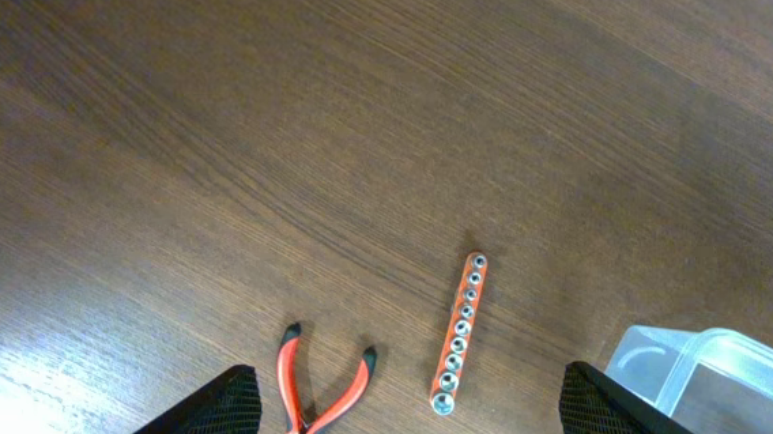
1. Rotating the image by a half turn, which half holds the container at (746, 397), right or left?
left
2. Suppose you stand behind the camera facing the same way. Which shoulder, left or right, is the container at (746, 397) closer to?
right
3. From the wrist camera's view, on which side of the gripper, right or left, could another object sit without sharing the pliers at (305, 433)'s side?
right
